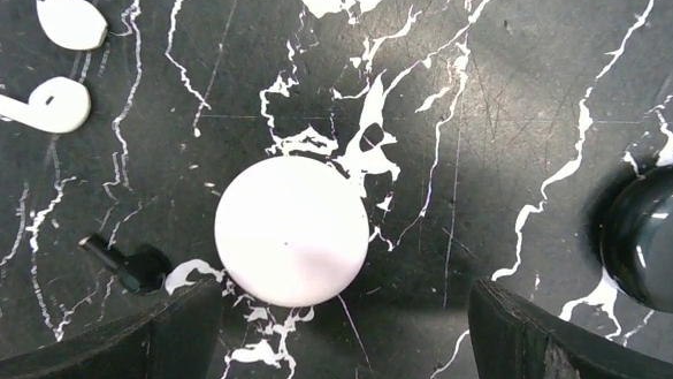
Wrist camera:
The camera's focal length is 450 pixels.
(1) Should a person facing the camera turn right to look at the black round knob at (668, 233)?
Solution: No
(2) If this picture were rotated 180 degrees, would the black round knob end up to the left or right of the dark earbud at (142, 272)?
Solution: Left
